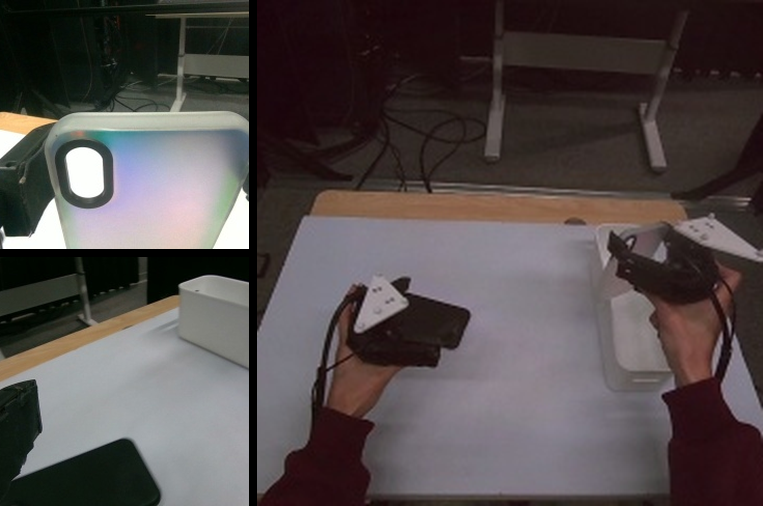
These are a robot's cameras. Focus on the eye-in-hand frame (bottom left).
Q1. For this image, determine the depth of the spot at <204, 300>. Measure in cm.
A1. 34.1 cm

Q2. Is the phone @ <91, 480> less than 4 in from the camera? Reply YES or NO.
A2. NO

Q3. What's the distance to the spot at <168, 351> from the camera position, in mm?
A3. 391 mm

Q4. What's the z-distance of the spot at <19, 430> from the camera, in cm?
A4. 7.6 cm

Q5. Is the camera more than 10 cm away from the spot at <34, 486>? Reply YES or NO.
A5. YES

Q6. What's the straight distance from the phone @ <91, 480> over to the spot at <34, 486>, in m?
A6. 0.052 m

